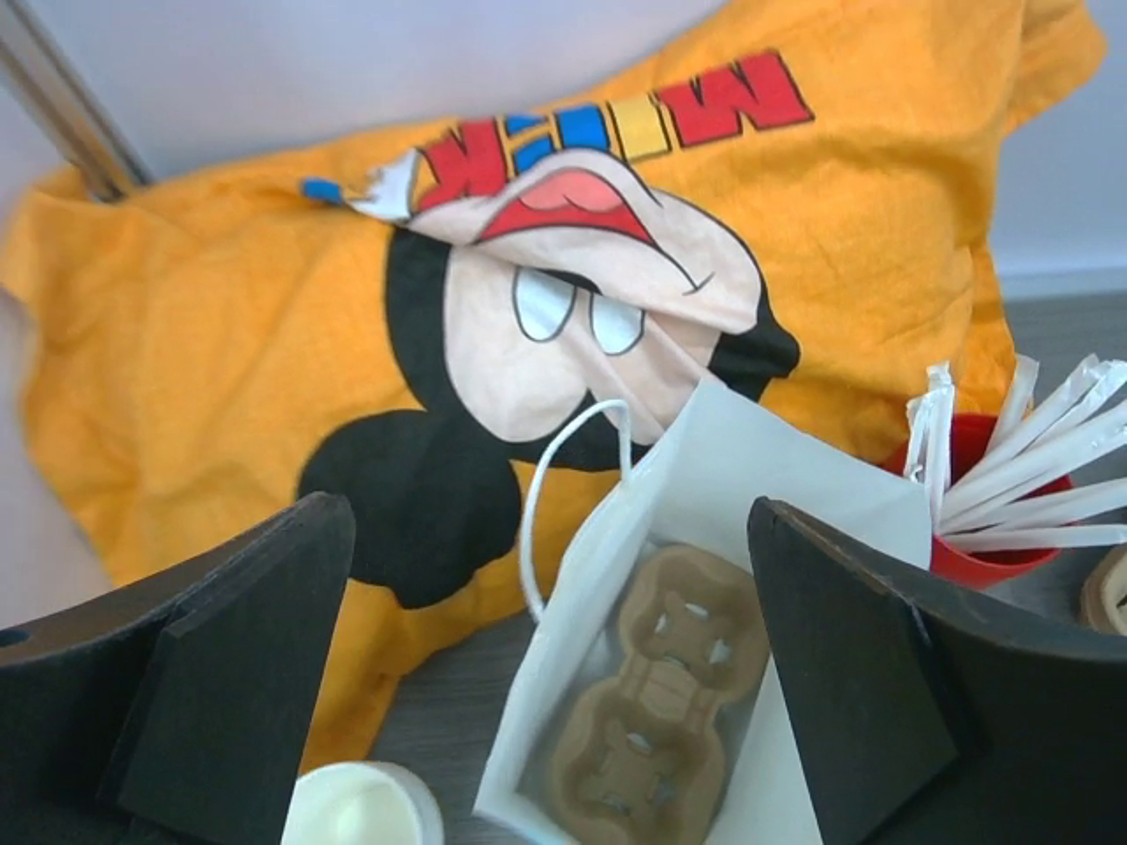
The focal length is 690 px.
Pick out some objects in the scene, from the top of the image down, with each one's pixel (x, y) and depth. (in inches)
- orange Mickey Mouse towel: [788, 205]; 15.9 in
- white paper-wrapped straw: [1087, 372]; 15.2 in
- white paper-wrapped straw: [1020, 393]; 16.5 in
- white paper-wrapped straw: [920, 409]; 15.6 in
- red cup: [971, 433]; 18.2 in
- white paper-wrapped straw: [937, 465]; 17.2 in
- white paper-wrapped straw: [1036, 467]; 16.9 in
- white paper-wrapped straw: [1066, 507]; 16.3 in
- white paper-wrapped straw: [1092, 536]; 15.2 in
- brown cardboard cup holder: [640, 757]; 18.7 in
- white paper cup: [344, 803]; 14.8 in

